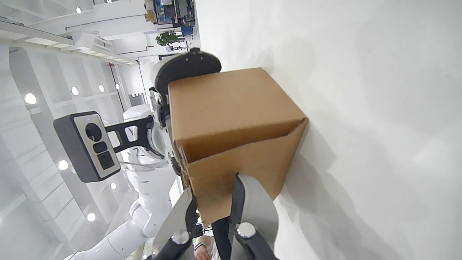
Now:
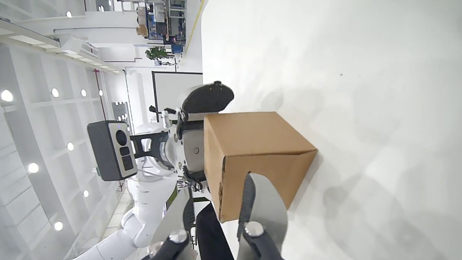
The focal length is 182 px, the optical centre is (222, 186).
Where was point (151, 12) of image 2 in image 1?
out of view
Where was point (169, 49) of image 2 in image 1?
[179, 32]
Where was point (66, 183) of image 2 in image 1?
hidden
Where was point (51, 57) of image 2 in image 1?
[66, 55]
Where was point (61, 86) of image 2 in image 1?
[80, 84]
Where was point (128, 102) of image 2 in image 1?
[144, 93]
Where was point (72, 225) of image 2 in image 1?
[103, 216]
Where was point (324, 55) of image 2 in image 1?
out of view
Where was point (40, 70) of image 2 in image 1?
[58, 70]
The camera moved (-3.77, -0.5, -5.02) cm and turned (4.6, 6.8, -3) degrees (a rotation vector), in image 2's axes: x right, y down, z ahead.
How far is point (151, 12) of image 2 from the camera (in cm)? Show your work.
Same point in image 1: out of view, so can't triangulate
Depth ≈ 406.3 cm
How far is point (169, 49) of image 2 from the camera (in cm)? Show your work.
Same point in image 1: (179, 32)
Lens distortion: too large to triangulate
Depth ≈ 472.9 cm
